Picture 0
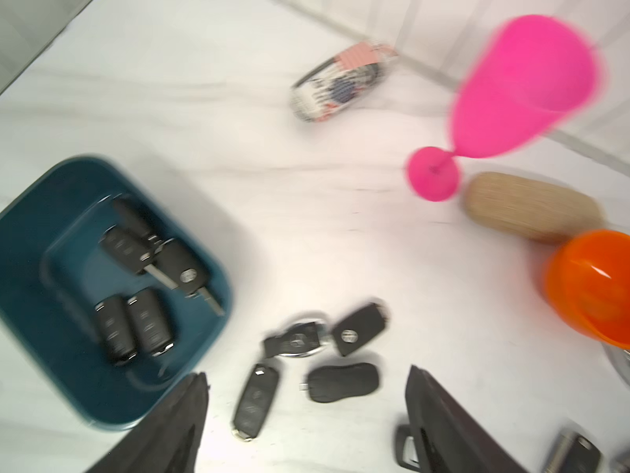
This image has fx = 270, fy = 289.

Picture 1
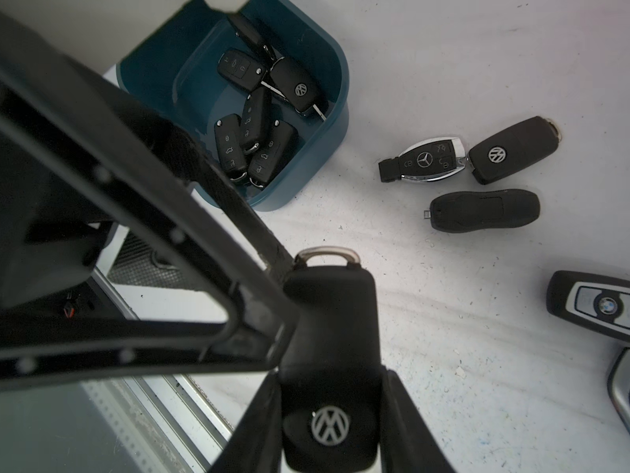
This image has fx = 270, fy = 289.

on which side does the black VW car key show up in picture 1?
right
